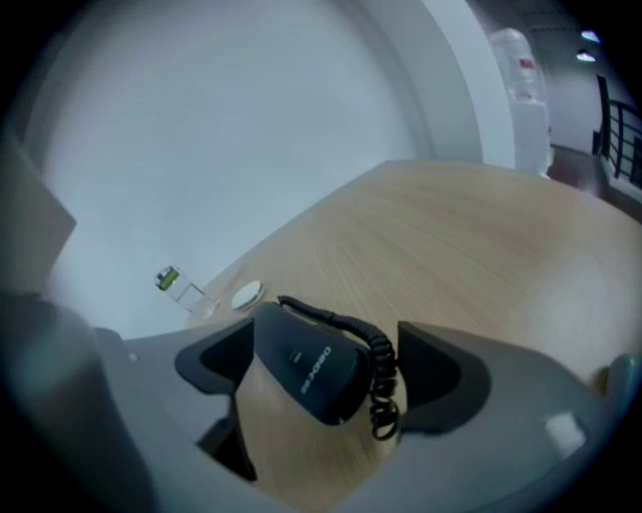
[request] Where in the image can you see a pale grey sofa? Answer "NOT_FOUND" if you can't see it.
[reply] NOT_FOUND
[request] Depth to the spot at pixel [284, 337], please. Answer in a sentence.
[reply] The spot at pixel [284, 337] sits 111 mm from the camera.
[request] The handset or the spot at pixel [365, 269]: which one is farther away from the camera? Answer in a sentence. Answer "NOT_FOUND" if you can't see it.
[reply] Of the handset and the spot at pixel [365, 269], the one sitting further away is the spot at pixel [365, 269].
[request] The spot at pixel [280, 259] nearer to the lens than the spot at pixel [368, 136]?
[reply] yes
